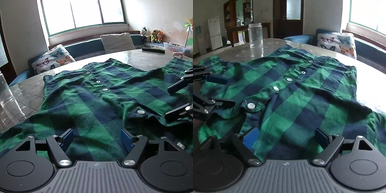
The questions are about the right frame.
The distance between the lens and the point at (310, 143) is fourteen centimetres.
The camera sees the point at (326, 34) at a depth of one hundred fifty-two centimetres.
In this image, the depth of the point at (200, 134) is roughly thirteen centimetres.
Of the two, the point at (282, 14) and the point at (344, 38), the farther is the point at (282, 14).
